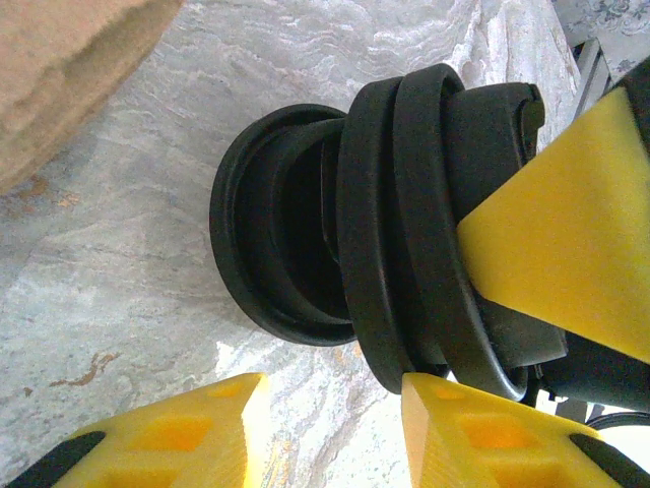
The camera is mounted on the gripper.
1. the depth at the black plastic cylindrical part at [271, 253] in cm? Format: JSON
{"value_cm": 11.6}
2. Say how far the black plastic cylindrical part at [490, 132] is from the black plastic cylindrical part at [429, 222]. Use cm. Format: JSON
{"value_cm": 2.4}
